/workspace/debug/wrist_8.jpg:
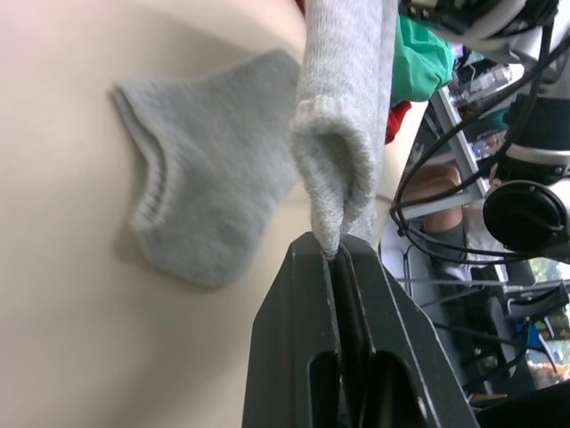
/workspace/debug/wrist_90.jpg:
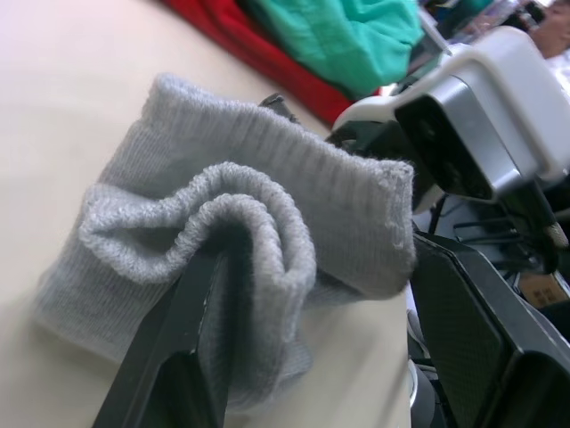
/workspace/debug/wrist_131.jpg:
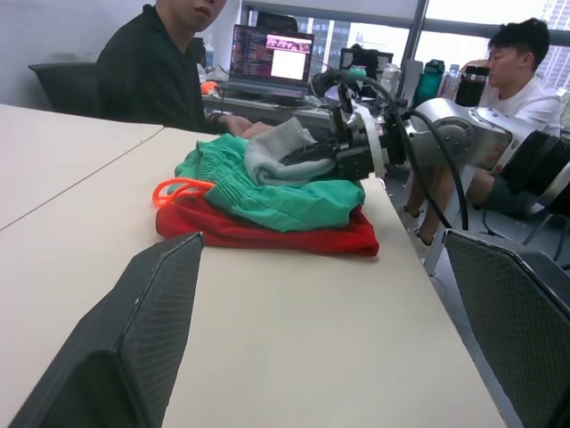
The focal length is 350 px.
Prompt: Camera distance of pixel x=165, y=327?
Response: About 72 mm.

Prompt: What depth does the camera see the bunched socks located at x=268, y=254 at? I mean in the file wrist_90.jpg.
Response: About 66 mm.

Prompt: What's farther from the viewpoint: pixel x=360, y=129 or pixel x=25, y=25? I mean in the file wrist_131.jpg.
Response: Pixel x=25, y=25.

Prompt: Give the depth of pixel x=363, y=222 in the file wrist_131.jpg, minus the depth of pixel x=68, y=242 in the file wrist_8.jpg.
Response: 259 mm.

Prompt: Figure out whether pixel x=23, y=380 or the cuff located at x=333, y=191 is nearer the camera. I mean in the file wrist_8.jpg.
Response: The cuff located at x=333, y=191.

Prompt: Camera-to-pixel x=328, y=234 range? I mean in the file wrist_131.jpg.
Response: About 353 mm.

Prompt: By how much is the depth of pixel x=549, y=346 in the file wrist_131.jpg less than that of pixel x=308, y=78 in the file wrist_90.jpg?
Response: 218 mm.

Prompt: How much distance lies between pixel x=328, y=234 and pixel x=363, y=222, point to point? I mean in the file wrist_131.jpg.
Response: About 49 mm.

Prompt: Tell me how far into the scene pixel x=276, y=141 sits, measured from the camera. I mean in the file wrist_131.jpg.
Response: About 420 mm.

